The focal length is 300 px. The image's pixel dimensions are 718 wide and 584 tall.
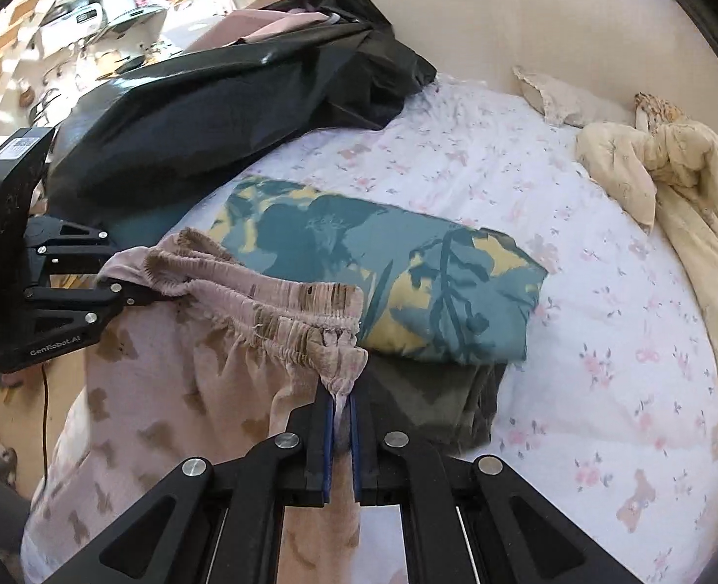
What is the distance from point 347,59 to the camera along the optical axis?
1.705 feet

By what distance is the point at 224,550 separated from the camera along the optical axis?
37mm

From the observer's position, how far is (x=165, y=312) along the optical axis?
0.15 meters

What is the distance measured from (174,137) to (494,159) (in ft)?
1.88

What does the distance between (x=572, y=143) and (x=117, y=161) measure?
3.150 feet

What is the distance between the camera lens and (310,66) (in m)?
0.51

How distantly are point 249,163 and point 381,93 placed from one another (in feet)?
1.35

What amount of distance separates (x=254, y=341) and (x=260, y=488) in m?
0.08

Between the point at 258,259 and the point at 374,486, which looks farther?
the point at 258,259

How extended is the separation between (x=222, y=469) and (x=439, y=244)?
0.21 m

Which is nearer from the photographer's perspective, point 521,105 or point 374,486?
point 374,486

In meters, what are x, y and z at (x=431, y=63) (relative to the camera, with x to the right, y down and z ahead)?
(0.304, -0.922, 0.937)

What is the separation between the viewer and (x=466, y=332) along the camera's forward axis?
0.20 m

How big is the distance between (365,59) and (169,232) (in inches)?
22.20

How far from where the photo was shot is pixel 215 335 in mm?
142

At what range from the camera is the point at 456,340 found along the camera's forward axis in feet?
0.65

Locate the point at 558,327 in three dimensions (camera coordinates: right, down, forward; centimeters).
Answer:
(21.7, 3.6, 27.4)

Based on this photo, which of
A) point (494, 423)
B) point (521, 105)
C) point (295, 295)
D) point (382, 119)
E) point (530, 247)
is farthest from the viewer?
point (521, 105)

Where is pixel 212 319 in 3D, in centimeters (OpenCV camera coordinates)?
(-7.5, 1.4, 14.3)

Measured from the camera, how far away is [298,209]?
0.27 m

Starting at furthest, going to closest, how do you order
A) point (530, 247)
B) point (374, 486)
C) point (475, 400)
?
1. point (530, 247)
2. point (475, 400)
3. point (374, 486)

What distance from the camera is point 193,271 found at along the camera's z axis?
5.49 inches

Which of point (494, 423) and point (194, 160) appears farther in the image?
point (194, 160)
